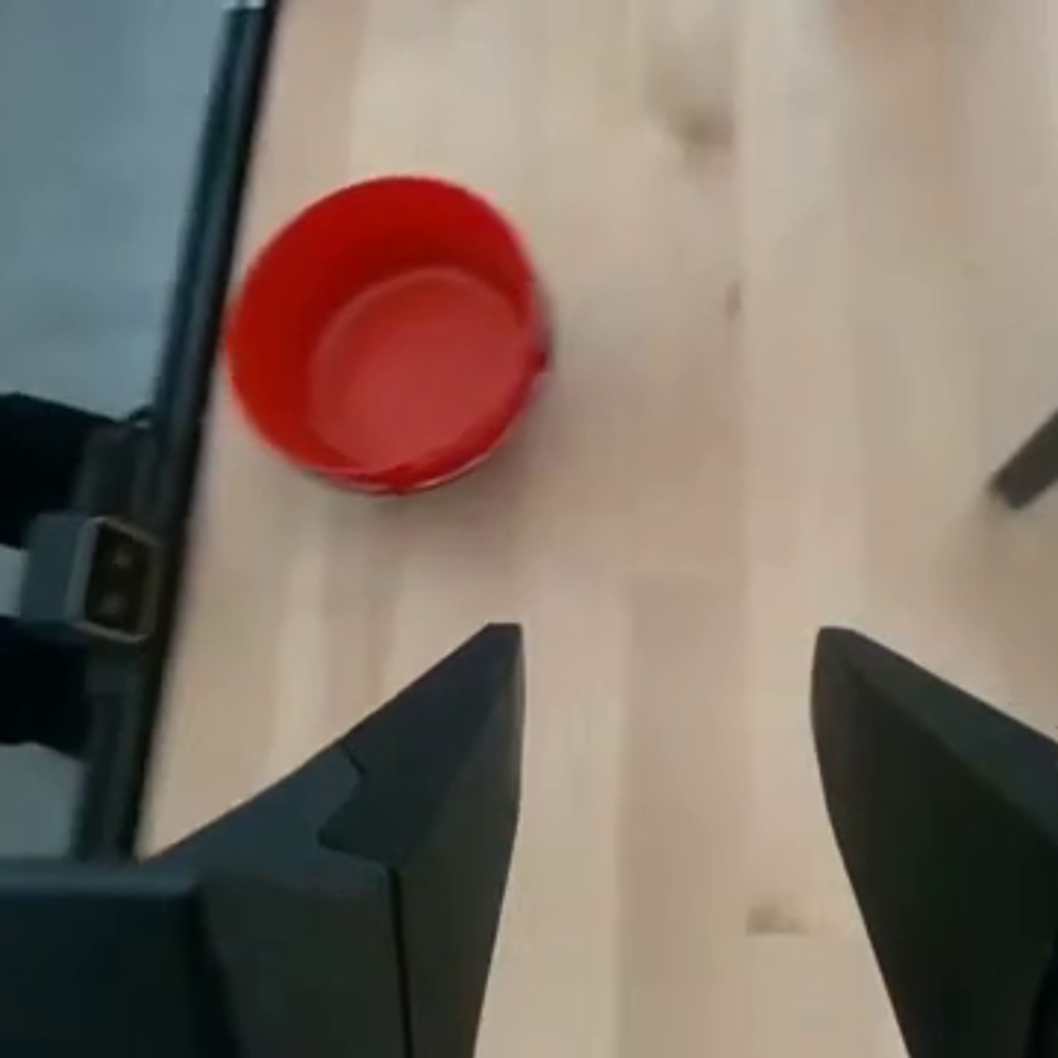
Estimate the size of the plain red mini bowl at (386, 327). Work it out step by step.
Real size ≈ 12.0 cm
Edge pixels: (279, 449), (504, 224)
Apparent size = √((504 − 279)² + (449 − 224)²) = 318 px
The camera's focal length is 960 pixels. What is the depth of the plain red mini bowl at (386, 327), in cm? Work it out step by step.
Depth = focal length × real size ÷ apparent size = 960 × 12.0 ÷ 318 = 36.2 cm
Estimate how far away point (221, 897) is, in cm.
3.8
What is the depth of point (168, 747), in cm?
39.2
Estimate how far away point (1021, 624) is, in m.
0.370
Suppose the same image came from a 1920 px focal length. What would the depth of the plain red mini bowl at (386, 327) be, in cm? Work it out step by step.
Depth = focal length × real size ÷ apparent size = 1920 × 12.0 ÷ 318 = 72.5 cm
